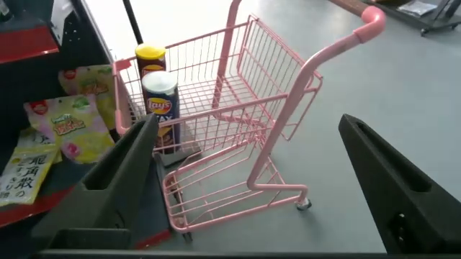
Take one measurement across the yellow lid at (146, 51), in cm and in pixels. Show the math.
True size ≈ 6.6 cm
Edges: (135, 49), (164, 55)
Size in pixels = sqrt((164 - 135)^2 + (55 - 49)^2) = 30 px
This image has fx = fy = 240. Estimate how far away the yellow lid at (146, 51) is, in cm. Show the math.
Depth = focal length * true size / size in pixels = 240 * 6.6 / 30 = 52.8 cm
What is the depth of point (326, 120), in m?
1.53
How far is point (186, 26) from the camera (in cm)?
242.8
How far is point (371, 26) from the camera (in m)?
0.46
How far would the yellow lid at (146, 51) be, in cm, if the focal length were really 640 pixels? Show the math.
Depth = focal length * true size / size in pixels = 640 * 6.6 / 30 = 140.8 cm
